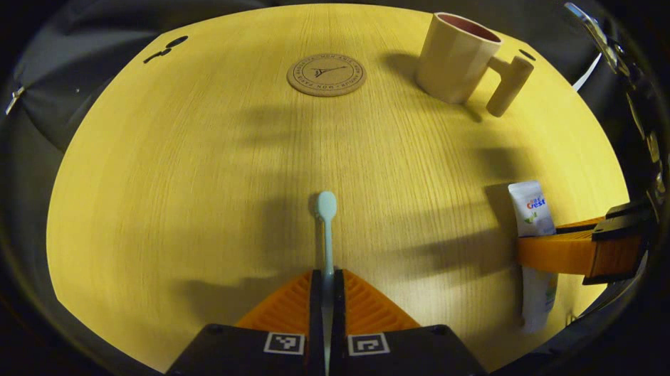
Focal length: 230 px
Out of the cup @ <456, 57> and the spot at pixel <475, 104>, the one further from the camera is the spot at pixel <475, 104>.
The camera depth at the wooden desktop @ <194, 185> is eighteen centimetres.
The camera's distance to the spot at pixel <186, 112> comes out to twenty-two centimetres.
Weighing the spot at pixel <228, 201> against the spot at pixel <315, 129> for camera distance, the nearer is the spot at pixel <228, 201>.
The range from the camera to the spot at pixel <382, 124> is twenty-one centimetres.
